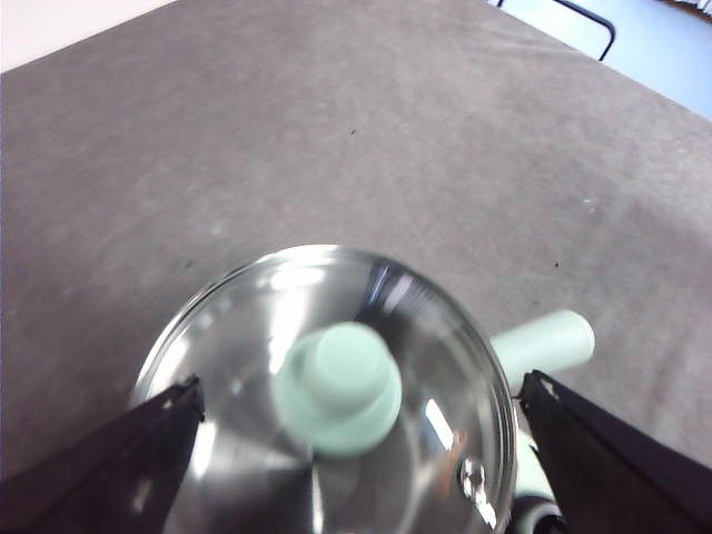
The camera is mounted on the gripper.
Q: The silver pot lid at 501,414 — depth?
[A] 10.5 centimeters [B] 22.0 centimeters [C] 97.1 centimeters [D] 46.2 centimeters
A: [B] 22.0 centimeters
